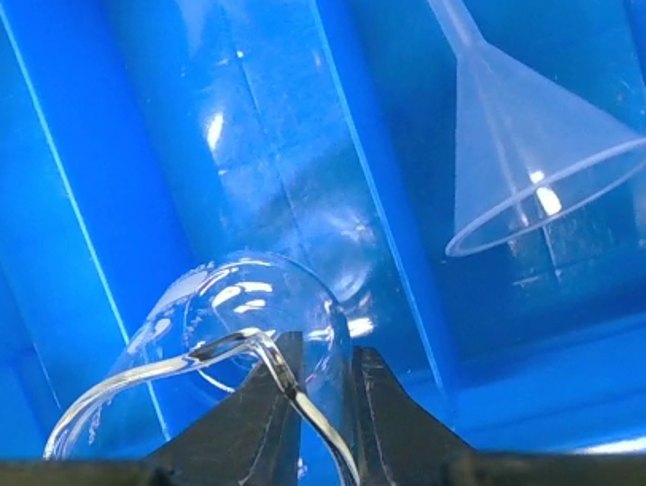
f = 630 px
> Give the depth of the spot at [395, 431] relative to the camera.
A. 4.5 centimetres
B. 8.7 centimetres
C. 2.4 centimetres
B. 8.7 centimetres
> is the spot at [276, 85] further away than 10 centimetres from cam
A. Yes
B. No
A. Yes
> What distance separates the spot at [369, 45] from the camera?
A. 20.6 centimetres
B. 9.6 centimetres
A. 20.6 centimetres
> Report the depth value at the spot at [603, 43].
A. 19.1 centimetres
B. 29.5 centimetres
A. 19.1 centimetres
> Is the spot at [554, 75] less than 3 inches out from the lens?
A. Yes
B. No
B. No
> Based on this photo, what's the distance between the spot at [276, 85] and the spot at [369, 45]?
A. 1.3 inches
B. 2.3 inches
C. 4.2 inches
A. 1.3 inches
